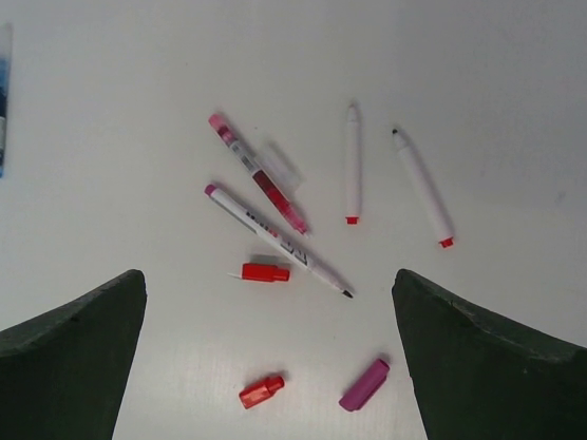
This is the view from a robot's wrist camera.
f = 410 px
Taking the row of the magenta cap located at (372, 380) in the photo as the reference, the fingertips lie above it.
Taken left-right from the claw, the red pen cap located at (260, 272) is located 0.7 cm left.
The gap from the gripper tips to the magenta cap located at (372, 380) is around 17.0 cm.
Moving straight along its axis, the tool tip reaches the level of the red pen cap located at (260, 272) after 8.1 cm.
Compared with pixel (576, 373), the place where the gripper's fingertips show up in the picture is higher.
